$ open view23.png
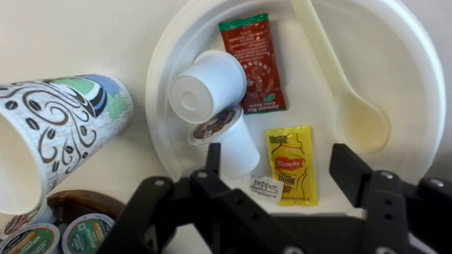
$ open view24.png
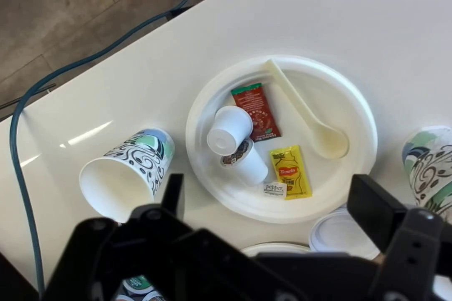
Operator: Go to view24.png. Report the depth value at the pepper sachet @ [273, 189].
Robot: 16.5in
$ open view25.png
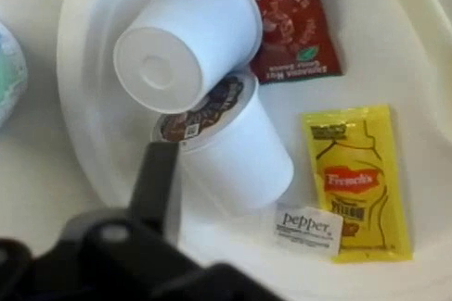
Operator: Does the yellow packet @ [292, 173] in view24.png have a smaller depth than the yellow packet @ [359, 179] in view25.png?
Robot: No
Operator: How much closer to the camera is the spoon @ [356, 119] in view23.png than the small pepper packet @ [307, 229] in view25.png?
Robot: 4.7in
